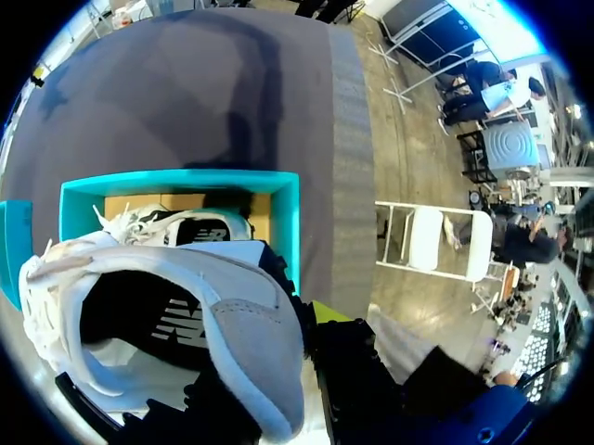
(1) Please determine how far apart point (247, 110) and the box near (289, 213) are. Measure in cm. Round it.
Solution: Around 26 centimetres
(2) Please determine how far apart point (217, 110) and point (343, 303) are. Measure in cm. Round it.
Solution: Around 50 centimetres
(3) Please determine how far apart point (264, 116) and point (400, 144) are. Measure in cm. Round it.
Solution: Around 156 centimetres
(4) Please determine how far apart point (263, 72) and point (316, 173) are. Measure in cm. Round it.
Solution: Around 28 centimetres
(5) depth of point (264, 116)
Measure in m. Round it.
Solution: Around 0.35 metres
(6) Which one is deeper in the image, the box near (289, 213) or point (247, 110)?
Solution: Point (247, 110)
